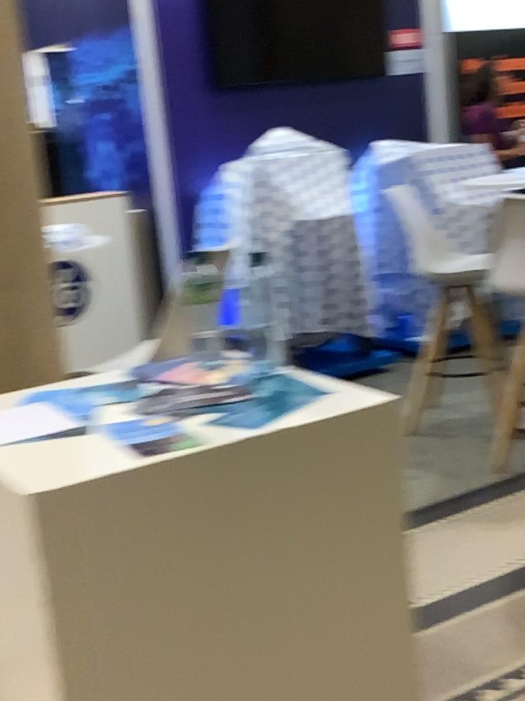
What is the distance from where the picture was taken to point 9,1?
2.43m

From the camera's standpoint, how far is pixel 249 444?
5.50 feet

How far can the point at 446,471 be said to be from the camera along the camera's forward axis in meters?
4.41

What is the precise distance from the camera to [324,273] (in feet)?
6.61

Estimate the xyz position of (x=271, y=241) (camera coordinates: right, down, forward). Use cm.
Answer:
(2, -19, 202)

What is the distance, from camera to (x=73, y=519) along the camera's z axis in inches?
62.0

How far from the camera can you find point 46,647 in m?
1.63

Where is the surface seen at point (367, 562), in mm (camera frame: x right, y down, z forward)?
(163, 329, 1787)

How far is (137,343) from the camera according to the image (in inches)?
107

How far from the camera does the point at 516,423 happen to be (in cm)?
461

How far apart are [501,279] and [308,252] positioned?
2401 millimetres

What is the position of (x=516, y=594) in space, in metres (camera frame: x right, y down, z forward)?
(0.75, 0.72, 3.36)

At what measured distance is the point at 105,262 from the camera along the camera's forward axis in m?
2.63

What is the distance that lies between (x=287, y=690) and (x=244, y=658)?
3.9 inches
